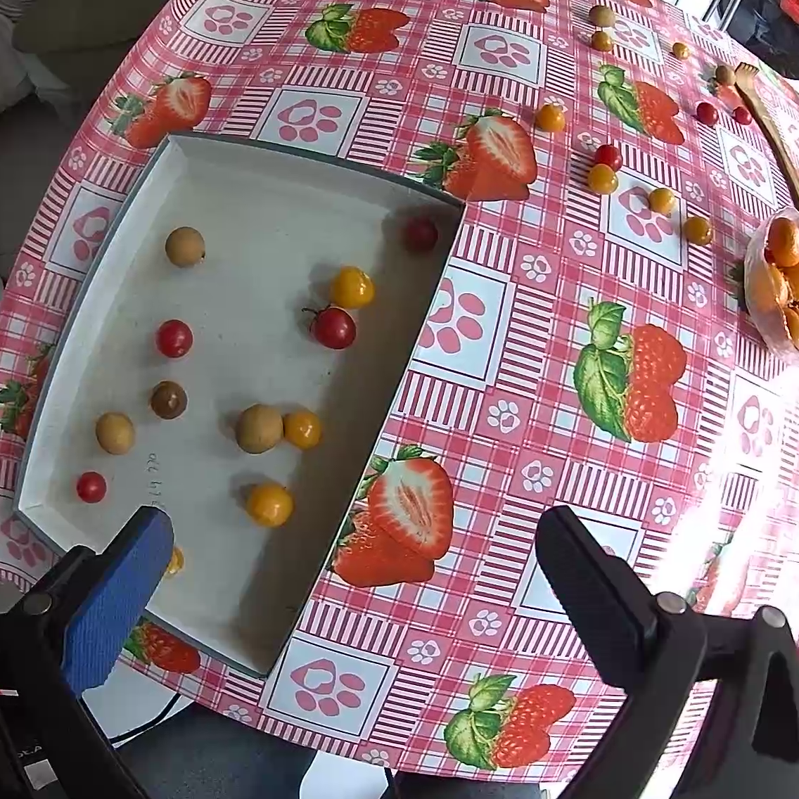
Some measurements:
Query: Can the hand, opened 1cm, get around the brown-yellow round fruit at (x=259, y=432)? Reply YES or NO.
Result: NO
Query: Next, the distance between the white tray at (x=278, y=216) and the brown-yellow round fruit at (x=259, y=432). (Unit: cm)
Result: 13.9cm
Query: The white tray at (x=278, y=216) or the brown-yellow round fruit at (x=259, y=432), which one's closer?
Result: the brown-yellow round fruit
